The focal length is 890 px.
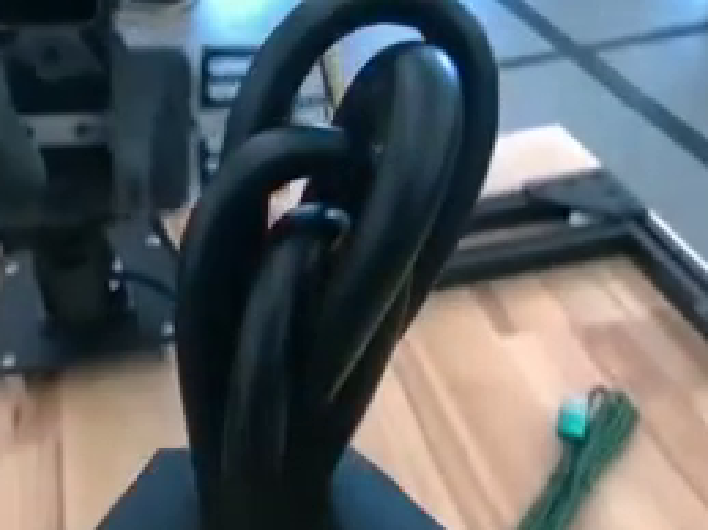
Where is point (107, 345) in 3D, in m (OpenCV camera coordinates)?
(-0.157, 0.051, 0.552)

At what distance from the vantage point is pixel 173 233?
26.16 inches

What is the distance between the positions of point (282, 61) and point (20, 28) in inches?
9.94

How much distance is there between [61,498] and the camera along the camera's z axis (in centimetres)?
47.0

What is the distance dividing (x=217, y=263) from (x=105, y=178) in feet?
0.82

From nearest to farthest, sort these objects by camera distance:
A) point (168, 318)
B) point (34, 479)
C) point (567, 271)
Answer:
point (34, 479), point (168, 318), point (567, 271)

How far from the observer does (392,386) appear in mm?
545

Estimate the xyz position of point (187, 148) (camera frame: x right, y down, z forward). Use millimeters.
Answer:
(-59, -41, 314)

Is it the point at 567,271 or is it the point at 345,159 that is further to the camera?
the point at 567,271

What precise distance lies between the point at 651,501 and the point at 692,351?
122 mm

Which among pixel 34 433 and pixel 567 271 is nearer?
pixel 34 433

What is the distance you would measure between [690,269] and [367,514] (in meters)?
0.55

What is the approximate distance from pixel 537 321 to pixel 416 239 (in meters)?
0.52

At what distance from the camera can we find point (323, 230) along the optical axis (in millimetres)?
87

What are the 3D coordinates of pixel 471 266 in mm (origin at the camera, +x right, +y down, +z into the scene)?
(73, 2, 619)

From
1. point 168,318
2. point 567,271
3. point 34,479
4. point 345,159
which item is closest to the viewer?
point 345,159

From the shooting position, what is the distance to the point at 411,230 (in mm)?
84

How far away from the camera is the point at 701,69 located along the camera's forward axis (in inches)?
110.26

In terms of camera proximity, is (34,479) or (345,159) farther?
(34,479)

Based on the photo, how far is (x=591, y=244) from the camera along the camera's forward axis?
0.63 meters

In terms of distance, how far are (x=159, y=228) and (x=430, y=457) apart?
27.3cm

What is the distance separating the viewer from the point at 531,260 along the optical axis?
63.0 cm

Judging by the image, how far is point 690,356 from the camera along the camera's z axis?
561mm
